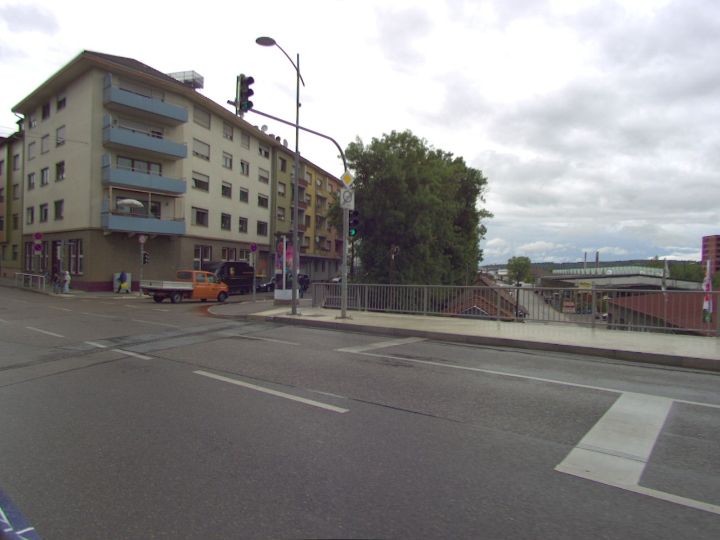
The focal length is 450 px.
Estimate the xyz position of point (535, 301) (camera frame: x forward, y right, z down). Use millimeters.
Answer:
(11705, 4499, 778)

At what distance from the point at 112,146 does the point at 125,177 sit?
2237 mm

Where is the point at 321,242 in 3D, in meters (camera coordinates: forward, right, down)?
(66.02, -5.61, -3.92)

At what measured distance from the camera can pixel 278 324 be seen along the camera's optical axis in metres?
21.2

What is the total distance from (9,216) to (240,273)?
1090 inches

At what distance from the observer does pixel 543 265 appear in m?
12.4

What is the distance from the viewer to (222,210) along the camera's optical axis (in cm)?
4283

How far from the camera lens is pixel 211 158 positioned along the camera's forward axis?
1597 inches

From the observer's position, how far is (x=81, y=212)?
3266 cm

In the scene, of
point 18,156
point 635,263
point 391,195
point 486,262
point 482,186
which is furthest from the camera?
point 482,186

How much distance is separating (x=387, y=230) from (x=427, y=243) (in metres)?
3.30

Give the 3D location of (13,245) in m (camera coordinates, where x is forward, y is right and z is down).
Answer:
(44.91, -35.58, -2.50)

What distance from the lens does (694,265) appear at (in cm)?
1021

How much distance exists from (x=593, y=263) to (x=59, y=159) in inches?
1577

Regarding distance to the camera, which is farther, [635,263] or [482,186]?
[482,186]

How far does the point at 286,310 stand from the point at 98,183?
20.4m

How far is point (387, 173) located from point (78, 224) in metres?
23.5

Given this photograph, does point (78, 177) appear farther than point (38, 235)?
No

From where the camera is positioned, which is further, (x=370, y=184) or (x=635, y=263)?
(x=370, y=184)

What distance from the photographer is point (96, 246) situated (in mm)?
31984

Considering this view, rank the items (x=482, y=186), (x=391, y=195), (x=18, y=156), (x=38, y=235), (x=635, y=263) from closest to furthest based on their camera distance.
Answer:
(x=635, y=263)
(x=391, y=195)
(x=38, y=235)
(x=18, y=156)
(x=482, y=186)

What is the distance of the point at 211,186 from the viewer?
40.7 meters

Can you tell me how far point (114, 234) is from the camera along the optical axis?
3298 cm
